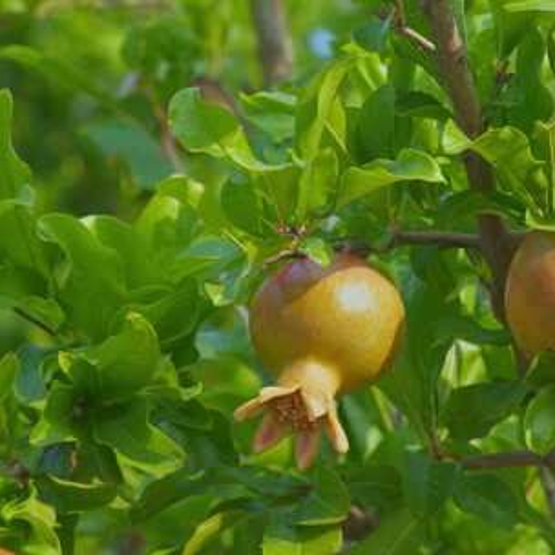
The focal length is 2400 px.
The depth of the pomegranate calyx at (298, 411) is 37.2 in.
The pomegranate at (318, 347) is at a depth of 36.6 in.
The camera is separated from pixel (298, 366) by 36.6 in.
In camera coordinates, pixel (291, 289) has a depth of 37.0 in.
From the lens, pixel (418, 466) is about 41.2 in away.
